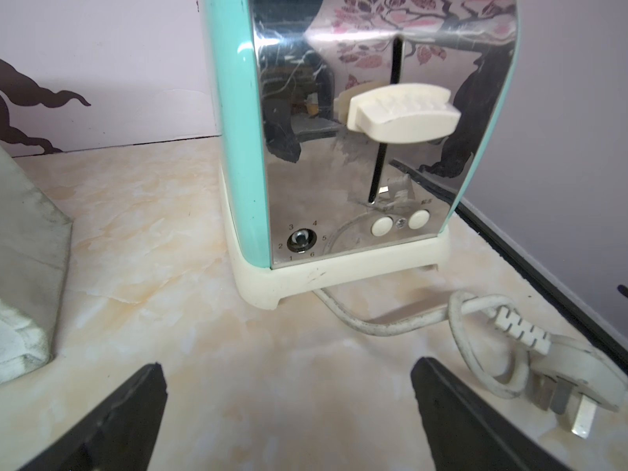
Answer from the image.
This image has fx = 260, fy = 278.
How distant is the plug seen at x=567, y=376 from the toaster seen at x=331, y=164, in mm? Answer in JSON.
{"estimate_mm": 176}
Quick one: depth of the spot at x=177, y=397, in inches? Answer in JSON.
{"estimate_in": 6.3}
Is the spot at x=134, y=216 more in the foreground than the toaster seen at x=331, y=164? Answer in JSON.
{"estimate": false}
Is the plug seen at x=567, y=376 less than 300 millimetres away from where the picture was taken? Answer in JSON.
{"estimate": true}
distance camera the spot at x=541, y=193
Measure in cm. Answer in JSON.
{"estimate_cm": 30.0}
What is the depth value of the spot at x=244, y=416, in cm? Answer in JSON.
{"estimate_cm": 15.9}
